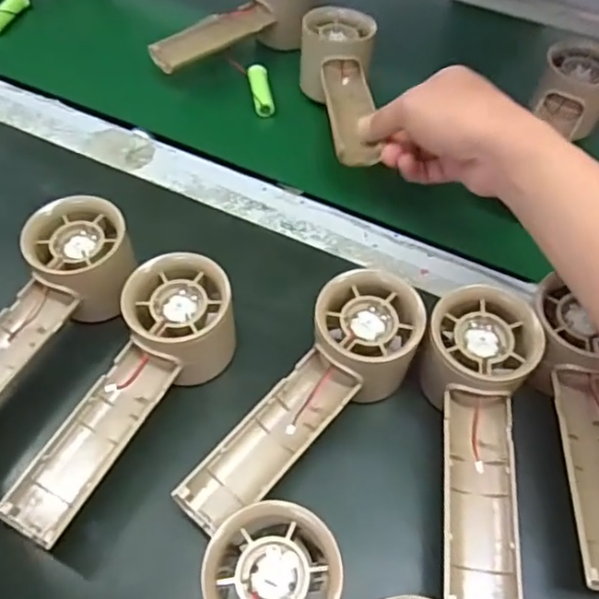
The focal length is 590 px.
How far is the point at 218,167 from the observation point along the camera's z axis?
0.446m

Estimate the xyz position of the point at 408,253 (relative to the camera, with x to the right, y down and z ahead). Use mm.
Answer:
(74, -31, 402)

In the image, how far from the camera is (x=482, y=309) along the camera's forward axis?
0.321 m

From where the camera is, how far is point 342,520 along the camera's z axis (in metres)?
0.312

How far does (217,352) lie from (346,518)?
0.117m

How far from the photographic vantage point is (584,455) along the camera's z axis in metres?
0.305

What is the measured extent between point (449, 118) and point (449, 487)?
19.4 cm

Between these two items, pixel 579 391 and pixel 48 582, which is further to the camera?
pixel 48 582

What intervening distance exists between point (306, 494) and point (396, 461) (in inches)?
2.06

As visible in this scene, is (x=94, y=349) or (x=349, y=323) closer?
(x=349, y=323)

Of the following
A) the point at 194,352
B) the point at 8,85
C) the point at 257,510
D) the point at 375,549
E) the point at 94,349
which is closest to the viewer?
the point at 257,510

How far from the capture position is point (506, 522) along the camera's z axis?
279mm

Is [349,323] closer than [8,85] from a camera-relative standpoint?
Yes

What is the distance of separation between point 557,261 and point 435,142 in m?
0.096

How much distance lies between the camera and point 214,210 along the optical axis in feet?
1.377

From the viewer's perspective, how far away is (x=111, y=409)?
315 millimetres

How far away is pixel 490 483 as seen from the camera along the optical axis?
29.0cm

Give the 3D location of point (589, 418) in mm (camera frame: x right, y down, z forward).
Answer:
(152, 63, 312)

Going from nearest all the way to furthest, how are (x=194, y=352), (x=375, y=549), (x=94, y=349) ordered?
(x=375, y=549) < (x=194, y=352) < (x=94, y=349)

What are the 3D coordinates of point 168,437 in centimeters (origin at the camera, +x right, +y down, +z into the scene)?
(-7.4, 7.8, 33.5)

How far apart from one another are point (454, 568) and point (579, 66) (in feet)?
1.232

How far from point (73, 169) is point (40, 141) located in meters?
0.039

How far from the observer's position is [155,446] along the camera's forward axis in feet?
1.079
